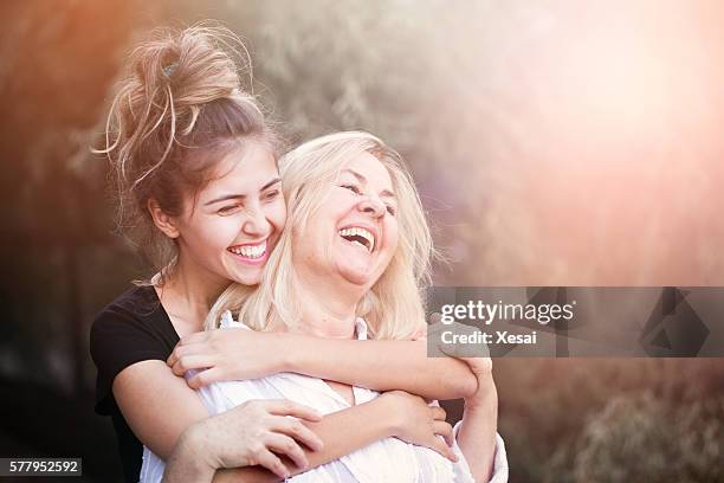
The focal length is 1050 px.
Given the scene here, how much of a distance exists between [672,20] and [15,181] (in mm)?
1976

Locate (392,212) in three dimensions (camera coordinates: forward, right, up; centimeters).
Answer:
(294, 8, 8)

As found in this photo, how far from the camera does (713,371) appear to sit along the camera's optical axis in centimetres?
308

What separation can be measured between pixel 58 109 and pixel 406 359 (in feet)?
4.07

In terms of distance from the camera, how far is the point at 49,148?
3053 mm

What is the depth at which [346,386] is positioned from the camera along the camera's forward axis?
284 centimetres

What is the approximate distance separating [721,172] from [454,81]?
2.70 feet

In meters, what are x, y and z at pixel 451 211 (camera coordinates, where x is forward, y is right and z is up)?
(3.02, 0.26, 0.09)

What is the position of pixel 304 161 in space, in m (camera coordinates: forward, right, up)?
(2.94, -0.16, 0.22)

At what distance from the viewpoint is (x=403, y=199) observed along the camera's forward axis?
2.98 meters

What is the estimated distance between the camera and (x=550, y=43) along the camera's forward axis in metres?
3.04

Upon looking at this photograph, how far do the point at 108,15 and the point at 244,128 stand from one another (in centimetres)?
56

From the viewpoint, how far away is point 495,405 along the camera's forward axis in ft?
9.87

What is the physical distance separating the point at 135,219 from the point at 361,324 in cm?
70

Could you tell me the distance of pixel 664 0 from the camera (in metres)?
3.07

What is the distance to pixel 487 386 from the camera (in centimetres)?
299

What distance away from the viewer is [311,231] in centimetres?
288

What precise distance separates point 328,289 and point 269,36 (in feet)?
2.47
